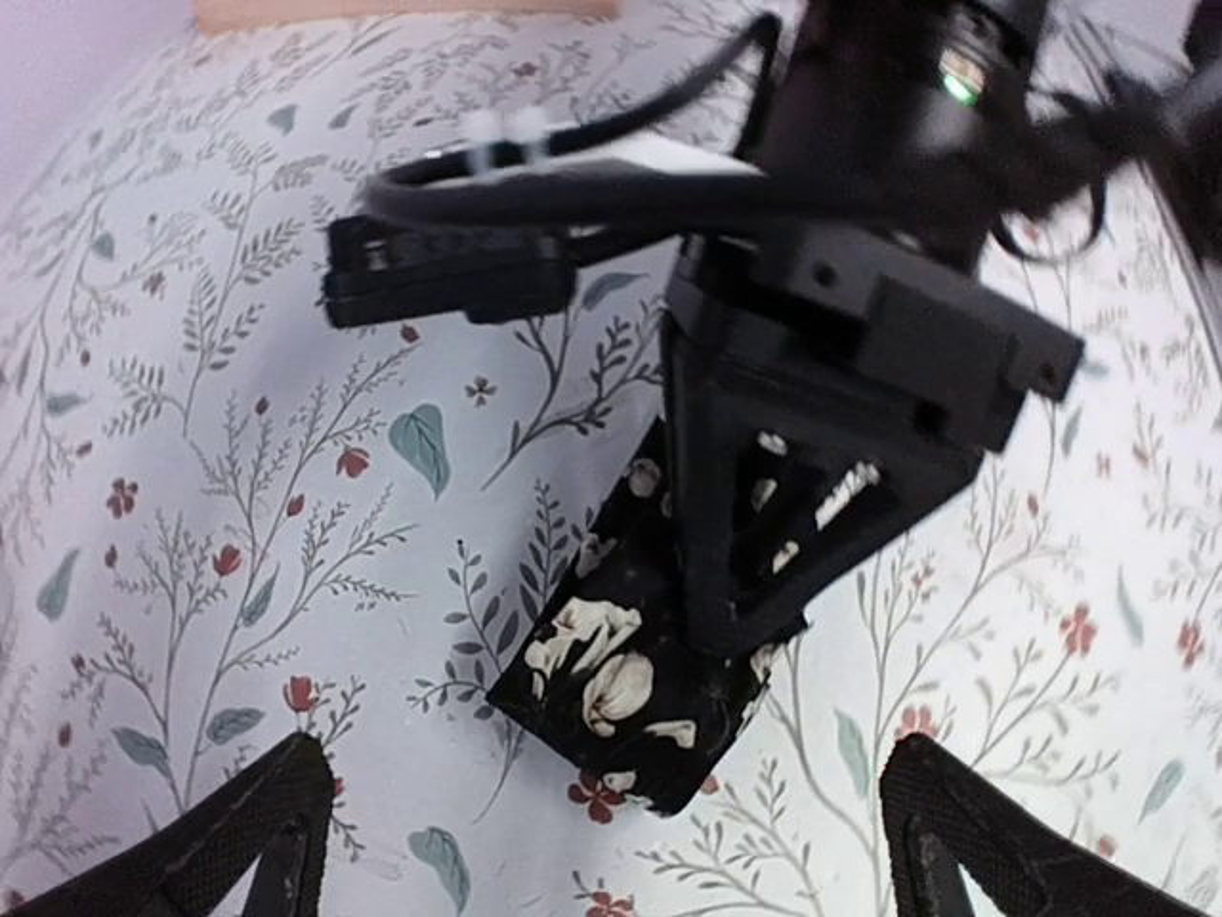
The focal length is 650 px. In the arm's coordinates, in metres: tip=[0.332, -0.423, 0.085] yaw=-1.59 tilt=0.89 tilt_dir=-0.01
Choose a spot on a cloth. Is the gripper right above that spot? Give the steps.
Cloth: pixel (281, 524)
Going straight down, the gripper lands at: (609, 766)
Error right in the picture ≈ -0.109 m
Error up in the picture ≈ 0.069 m
Picture right, in the arm's axes = (cos(yaw), sin(yaw)) = (cos(-1.59), sin(-1.59)) = (-0.019, -1.000)
Picture up, in the arm's axes = (-sin(yaw), cos(yaw)) = (1.000, -0.019)
Move = error right × picture right + error up × picture up = -0.109 × (-0.019, -1.000) + 0.069 × (1.000, -0.019) = (0.071, 0.108) m
Target = tip + move = (0.332, -0.423) + (0.071, 0.108) = (0.403, -0.315) m
Distance to move = √(0.071² + 0.108²) = 0.129 m
Lined up (within 0.02 m)? 0.129 ≥ 0.02, so no
